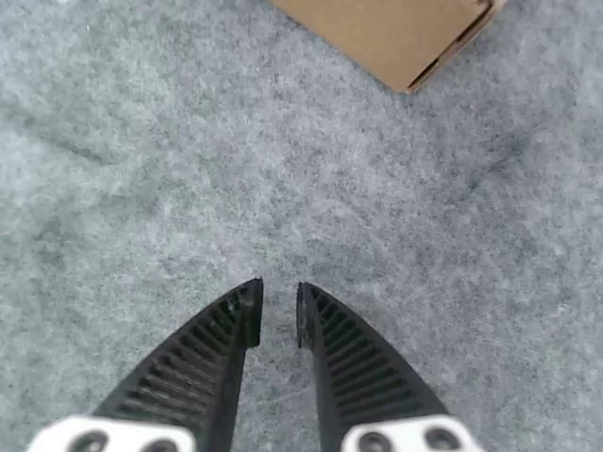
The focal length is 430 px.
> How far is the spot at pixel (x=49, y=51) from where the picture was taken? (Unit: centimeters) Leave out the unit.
14
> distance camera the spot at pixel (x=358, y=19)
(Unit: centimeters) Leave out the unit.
13
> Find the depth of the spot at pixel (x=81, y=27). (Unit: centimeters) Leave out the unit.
14
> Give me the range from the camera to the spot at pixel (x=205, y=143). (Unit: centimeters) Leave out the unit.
14
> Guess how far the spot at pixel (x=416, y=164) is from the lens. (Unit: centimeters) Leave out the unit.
15
